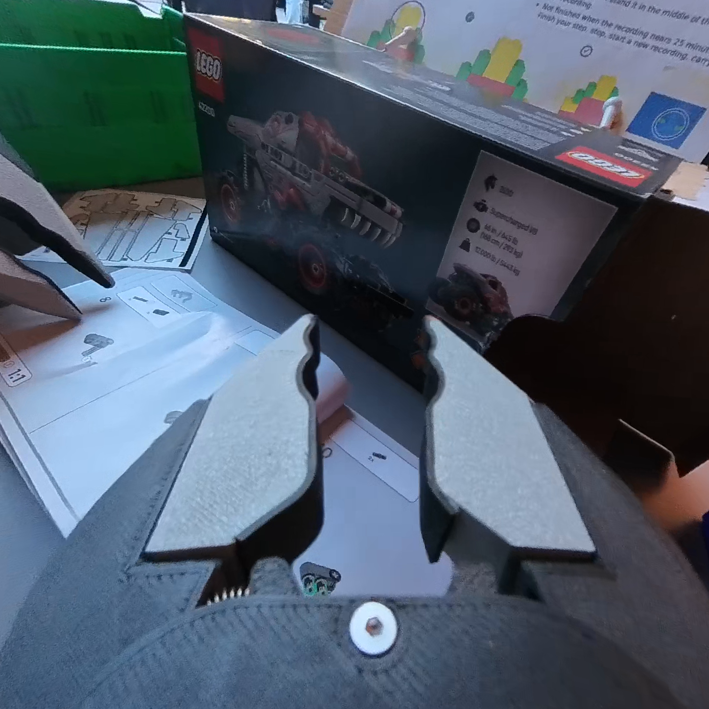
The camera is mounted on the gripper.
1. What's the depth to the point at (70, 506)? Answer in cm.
15.0 cm
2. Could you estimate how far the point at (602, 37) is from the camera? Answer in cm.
23.6 cm
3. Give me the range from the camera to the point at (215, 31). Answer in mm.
217 mm
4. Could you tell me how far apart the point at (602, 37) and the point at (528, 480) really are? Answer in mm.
298 mm
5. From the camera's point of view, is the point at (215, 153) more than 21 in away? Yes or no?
No
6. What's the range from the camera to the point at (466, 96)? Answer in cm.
19.4 cm
